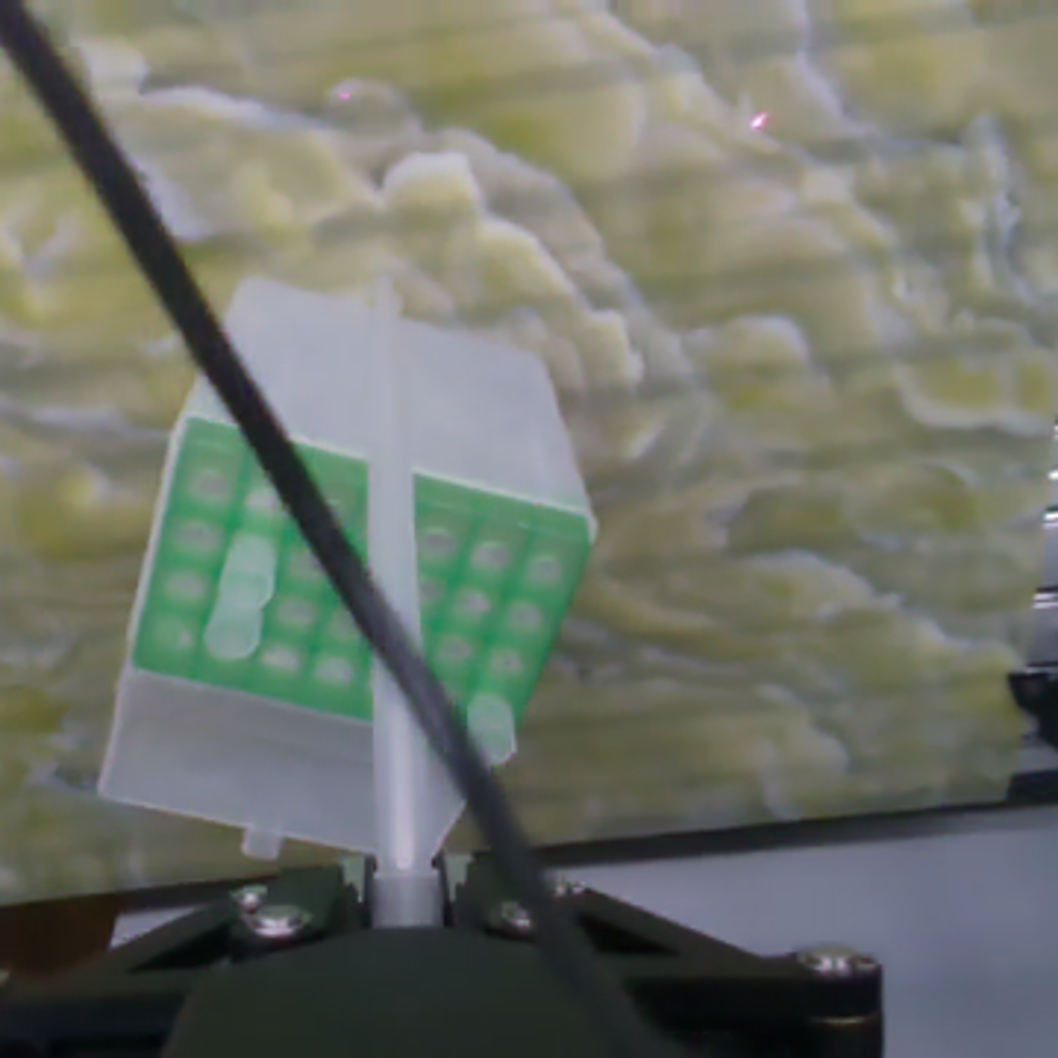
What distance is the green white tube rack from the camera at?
40.6 cm.
